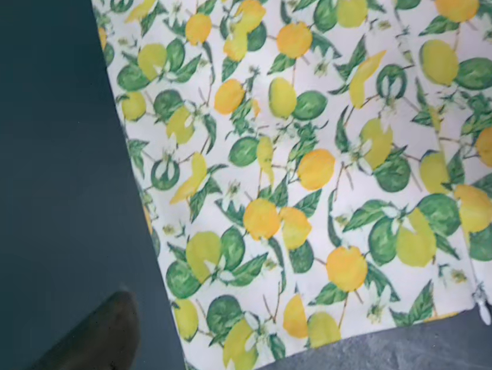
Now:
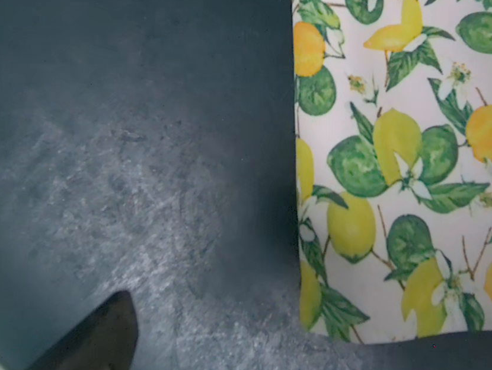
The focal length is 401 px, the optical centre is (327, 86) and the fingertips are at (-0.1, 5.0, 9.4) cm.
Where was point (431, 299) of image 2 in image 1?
[245, 347]
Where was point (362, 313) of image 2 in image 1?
out of view
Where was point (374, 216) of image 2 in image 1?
[195, 307]
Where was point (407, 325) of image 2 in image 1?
out of view
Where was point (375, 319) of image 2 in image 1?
out of view
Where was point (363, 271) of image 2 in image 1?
[195, 344]
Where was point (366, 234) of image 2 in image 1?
[192, 320]
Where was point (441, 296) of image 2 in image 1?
[253, 343]
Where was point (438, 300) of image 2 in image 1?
[251, 346]
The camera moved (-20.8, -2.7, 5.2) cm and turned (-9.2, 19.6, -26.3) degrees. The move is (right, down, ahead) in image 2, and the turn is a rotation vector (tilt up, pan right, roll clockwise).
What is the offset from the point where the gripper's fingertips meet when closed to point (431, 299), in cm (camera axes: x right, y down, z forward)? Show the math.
Same point in image 1: (245, 347)
Lens distortion: small
Without the rotation = (245, 347) rotated by (9.2, -19.6, 26.3) degrees = (-8, 204)
Shift in x = -8 - 431 = -439 px
Pixels from centre = -8 - 327 = -335 px
Depth = (focal length * move right - pixels from centre * move ahead) / shift = (401 * (-20.8) - (-335) * 5.2) / (-439) = (-8340.8 - (-1742)) / (-439) = -6598.8 / (-439) = 15.0 cm
Right of the camera ≈ 3.9 cm
Down from the camera ≈ 7.4 cm
Offset = (right, down, depth) - fingertips = (3.9, 7.4, 15.0) - (-0.1, 5.0, 9.4) = (4.0, 2.4, 5.6) cm
Between the fingers? no
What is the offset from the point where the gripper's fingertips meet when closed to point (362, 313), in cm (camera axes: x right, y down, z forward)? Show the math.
Same point in image 1: out of view, so can't triangulate
Depth by eye ≈ 15.3 cm
Right of the camera ≈ 1.3 cm
Down from the camera ≈ 8.1 cm
Offset = (right, down, depth) - fingertips = (1.3, 8.1, 15.3) - (-0.1, 5.0, 9.4) = (1.4, 3.1, 5.9) cm
Between the fingers? no
